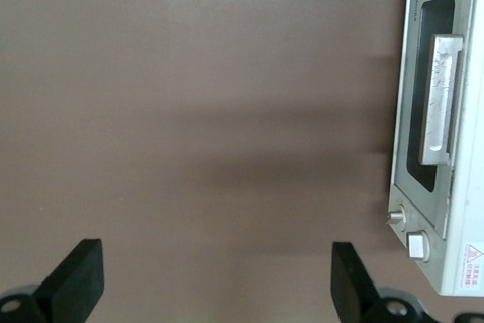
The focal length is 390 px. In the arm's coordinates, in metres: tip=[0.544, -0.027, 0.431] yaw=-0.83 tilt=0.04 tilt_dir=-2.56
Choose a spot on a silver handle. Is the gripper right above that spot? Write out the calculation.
Silver handle: pixel (445, 46)
Spot straight below the gripper: (245, 95)
Error right in the image ≈ 0.201 m
Error up in the image ≈ 0.071 m
Image right, in the arm's axes = (cos(yaw), sin(yaw)) = (cos(-0.83), sin(-0.83)) = (0.675, -0.738)
Image up, in the arm's axes = (-sin(yaw), cos(yaw)) = (0.738, 0.675)
Move = error right × image right + error up × image up = 0.201 × (0.675, -0.738) + 0.071 × (0.738, 0.675) = (0.188, -0.100) m
New position = tip + move = (0.544, -0.027) + (0.188, -0.100) = (0.732, -0.127) m
Distance to move = √(0.188² + (-0.100)²) = 0.213 m
Lined up (within 0.02 m)? 0.213 ≥ 0.02, so no
